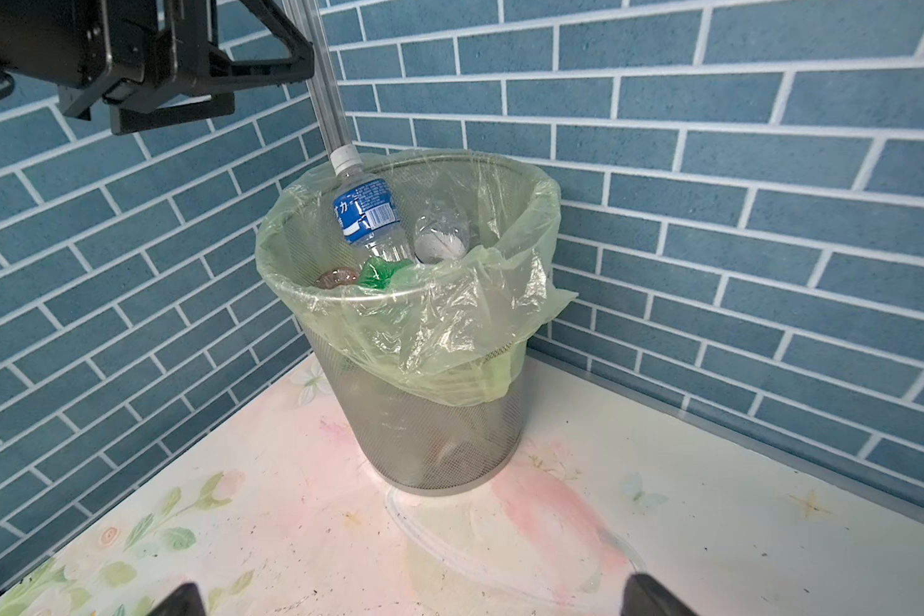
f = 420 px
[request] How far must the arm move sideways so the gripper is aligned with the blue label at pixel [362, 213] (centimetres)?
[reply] For the blue label at pixel [362, 213]: 4.3 centimetres left.
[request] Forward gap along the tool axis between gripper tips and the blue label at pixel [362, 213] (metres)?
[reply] Looks like 0.400 metres.
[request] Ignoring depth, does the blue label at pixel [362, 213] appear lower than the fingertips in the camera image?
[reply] No.
